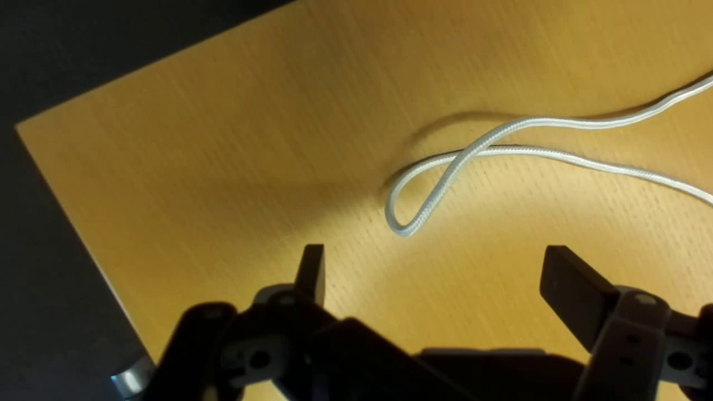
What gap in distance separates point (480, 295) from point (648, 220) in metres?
0.13

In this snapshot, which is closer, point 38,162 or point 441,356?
point 441,356

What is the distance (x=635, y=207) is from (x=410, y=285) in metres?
0.17

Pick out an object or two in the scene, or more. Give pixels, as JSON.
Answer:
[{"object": "rope", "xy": [447, 180]}]

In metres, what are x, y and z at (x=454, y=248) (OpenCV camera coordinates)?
(0.067, 0.032, 0.285)

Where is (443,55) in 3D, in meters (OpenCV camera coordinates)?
(0.054, -0.094, 0.261)

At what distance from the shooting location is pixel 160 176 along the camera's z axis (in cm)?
26.2

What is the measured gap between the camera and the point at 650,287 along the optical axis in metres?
0.30

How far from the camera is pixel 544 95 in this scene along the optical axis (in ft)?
0.89

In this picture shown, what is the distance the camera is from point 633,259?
295 mm

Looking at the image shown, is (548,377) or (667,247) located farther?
(667,247)

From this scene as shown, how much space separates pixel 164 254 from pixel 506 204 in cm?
23.3

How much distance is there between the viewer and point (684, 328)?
0.366 feet

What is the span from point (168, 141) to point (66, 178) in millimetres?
69

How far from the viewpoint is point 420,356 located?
9.9 cm

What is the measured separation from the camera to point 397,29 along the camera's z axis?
10.09 inches

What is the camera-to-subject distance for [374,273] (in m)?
0.28
